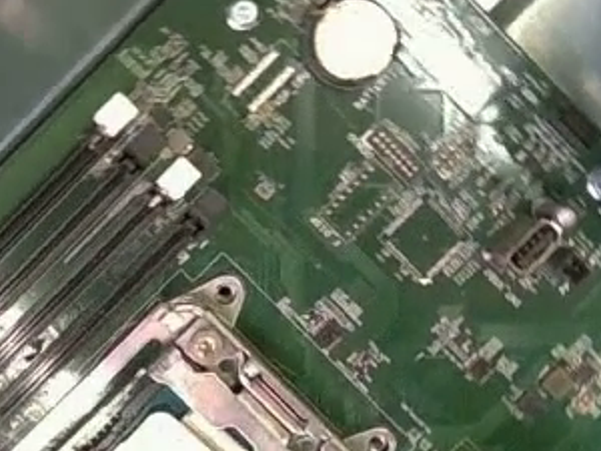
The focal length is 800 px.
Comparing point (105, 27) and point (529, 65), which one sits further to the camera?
point (529, 65)

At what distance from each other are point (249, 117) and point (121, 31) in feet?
0.127

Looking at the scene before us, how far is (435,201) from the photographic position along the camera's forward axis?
212mm

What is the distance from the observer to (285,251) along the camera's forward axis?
0.207 metres

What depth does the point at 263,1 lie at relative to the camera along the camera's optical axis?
20.2 centimetres

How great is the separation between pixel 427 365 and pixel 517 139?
2.49 inches

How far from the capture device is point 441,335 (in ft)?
0.704

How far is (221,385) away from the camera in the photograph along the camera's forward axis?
0.199m

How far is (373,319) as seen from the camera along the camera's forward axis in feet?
0.694

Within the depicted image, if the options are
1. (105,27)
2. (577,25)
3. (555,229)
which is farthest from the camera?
(577,25)

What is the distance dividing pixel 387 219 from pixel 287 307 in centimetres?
3.4

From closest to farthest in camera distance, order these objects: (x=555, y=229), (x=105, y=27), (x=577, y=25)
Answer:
(x=105, y=27), (x=555, y=229), (x=577, y=25)

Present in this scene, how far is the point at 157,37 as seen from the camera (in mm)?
198

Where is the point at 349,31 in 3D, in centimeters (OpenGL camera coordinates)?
(1.2, 4.8, -19.9)

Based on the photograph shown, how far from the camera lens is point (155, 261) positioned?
7.82 inches

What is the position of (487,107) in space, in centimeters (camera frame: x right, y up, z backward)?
(4.7, 3.0, -21.2)

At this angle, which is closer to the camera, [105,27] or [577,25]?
[105,27]

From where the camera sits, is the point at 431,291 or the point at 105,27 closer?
the point at 105,27

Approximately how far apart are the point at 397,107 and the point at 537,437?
9.5 centimetres

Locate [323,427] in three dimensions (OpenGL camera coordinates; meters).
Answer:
(0.005, -0.052, -0.205)

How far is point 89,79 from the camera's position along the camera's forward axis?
196 mm

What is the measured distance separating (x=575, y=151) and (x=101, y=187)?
0.123m

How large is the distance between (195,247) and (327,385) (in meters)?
0.050
